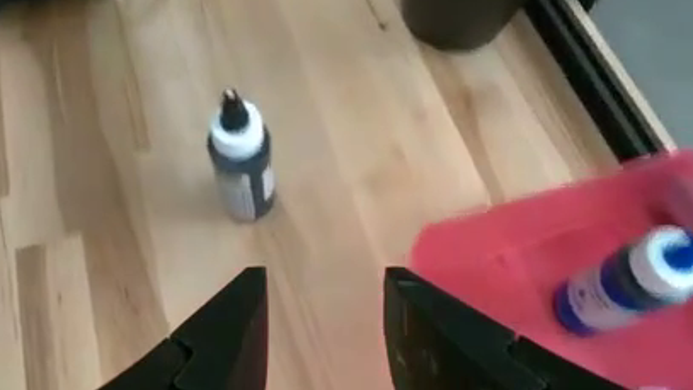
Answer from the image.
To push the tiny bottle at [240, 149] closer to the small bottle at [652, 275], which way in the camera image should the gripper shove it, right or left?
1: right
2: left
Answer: 1
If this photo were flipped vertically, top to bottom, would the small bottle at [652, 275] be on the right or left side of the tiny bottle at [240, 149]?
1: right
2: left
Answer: 1
